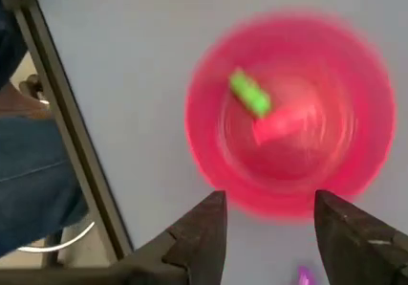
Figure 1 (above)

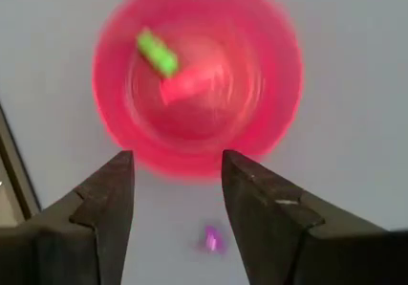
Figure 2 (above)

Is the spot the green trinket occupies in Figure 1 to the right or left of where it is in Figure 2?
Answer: right
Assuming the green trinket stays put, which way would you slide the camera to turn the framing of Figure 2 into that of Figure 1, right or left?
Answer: left
